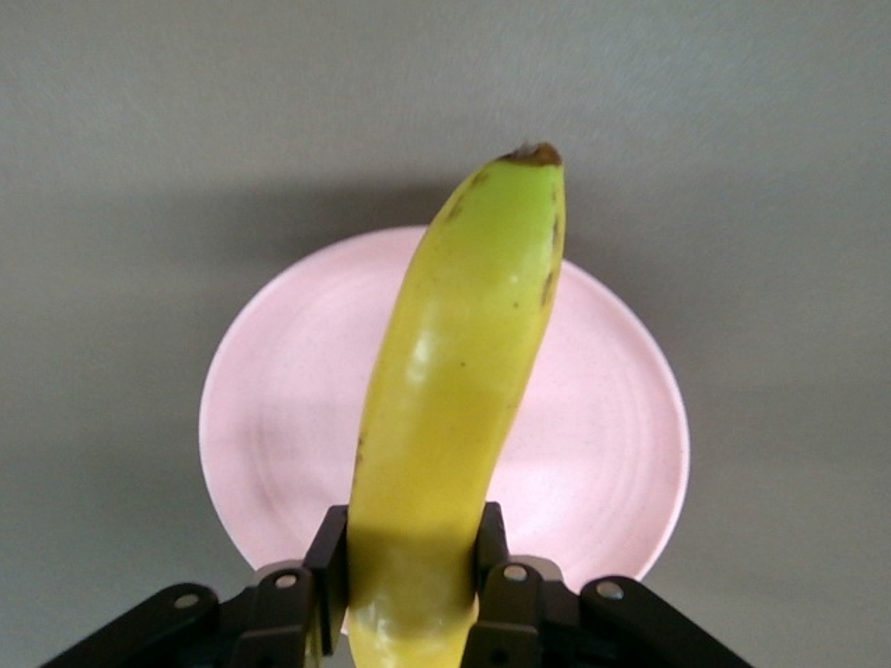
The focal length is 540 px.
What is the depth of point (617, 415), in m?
0.219
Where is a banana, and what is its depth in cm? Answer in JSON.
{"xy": [471, 312], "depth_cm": 11.3}
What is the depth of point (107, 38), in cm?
20.0
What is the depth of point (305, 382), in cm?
23.1
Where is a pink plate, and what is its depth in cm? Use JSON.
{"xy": [589, 483], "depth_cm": 23.2}
